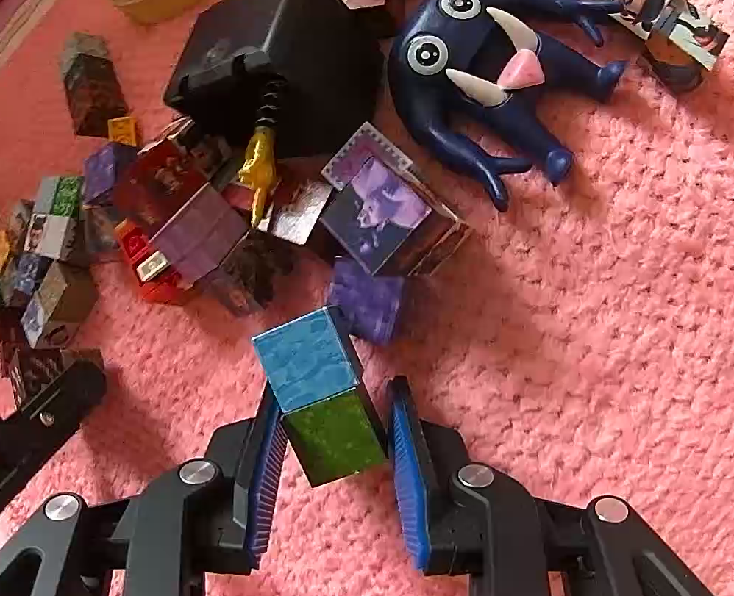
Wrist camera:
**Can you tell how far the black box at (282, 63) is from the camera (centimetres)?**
10.0 cm

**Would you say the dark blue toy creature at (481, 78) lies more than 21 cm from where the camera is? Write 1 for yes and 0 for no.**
0

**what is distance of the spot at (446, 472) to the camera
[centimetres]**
8.4 cm

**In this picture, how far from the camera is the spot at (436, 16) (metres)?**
0.113 m

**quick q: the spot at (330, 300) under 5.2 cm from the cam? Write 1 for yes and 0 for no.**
0

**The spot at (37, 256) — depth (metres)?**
0.175 m

